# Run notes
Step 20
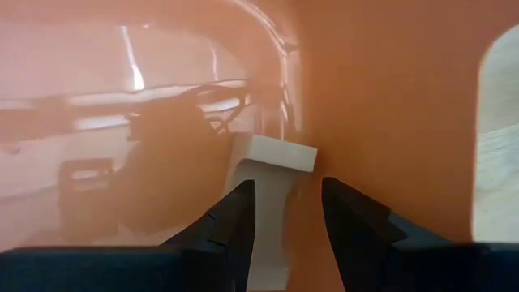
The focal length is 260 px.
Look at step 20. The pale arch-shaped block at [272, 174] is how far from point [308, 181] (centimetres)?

1.8

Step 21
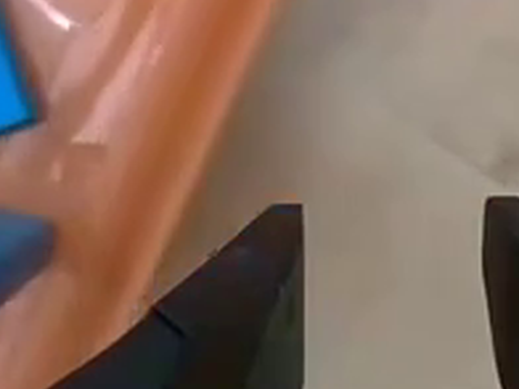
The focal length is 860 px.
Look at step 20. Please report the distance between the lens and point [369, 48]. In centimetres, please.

9.5

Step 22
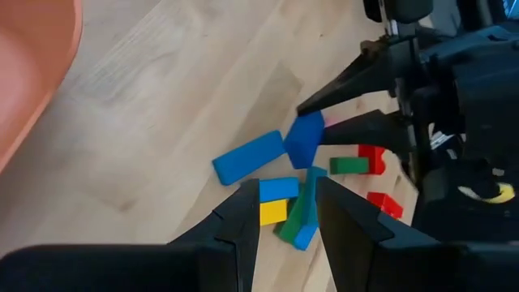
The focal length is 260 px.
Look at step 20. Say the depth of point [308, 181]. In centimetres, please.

12.0

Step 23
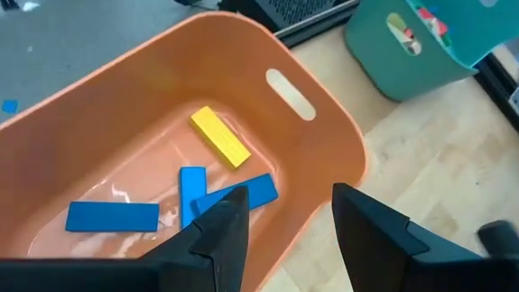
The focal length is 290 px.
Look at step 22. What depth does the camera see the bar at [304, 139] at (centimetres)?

20.9

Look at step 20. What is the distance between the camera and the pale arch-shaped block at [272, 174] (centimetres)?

11.7

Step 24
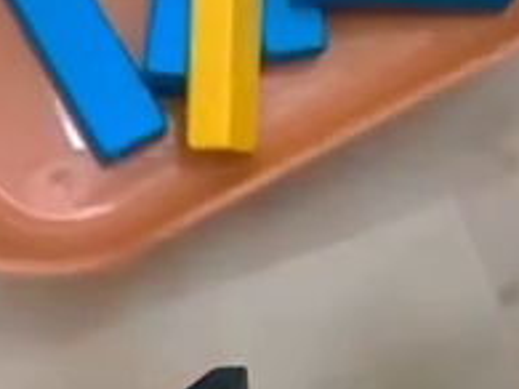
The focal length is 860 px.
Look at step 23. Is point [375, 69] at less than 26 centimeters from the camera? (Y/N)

N

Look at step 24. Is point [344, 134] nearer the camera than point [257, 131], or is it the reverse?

point [344, 134]

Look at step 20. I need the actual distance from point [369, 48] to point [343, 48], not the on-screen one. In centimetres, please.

1.1

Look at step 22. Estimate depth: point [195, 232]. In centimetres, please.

6.4

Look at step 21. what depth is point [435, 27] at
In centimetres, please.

22.8

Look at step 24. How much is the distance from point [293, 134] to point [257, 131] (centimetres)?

2.2

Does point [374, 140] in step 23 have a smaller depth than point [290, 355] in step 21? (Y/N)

N

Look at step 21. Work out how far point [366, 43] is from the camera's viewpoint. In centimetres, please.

22.8

